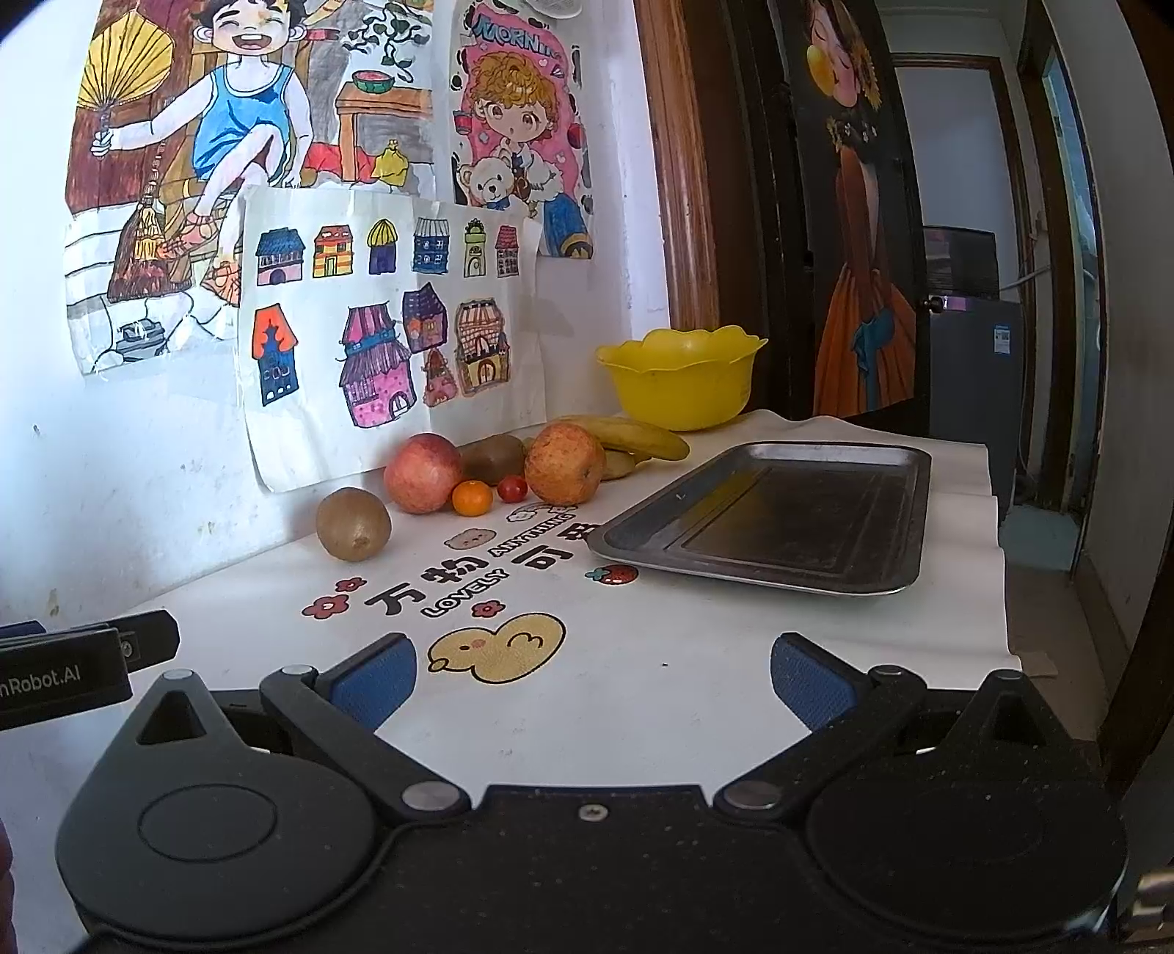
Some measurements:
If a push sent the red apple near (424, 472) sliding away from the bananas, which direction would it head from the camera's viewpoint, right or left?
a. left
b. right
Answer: a
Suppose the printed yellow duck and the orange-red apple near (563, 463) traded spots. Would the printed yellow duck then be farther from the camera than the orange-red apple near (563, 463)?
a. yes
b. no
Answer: a
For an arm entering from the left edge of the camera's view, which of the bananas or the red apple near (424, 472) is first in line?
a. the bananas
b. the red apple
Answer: b
